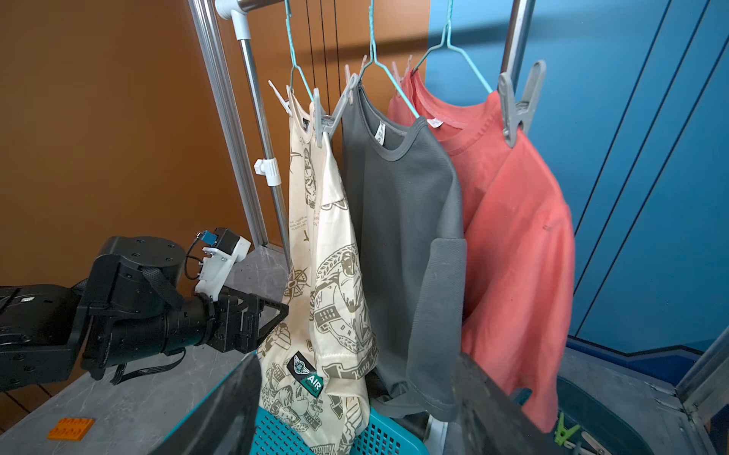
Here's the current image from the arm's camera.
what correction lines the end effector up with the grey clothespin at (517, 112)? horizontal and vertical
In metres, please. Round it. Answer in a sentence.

Translate 0.12 m to the right and 0.07 m up.

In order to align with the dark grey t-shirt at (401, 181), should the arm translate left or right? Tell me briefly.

Right, no doubt.

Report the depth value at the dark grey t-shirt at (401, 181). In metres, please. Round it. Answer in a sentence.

The depth is 0.27 m.

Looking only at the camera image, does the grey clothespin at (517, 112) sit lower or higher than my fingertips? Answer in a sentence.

In the camera image, the grey clothespin at (517, 112) appears higher than the fingertips.

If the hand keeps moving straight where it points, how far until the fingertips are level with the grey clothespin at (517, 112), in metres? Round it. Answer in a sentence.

It's 0.15 m.

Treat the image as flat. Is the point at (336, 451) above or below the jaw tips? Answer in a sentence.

The point at (336, 451) appears below the jaw tips in the image.

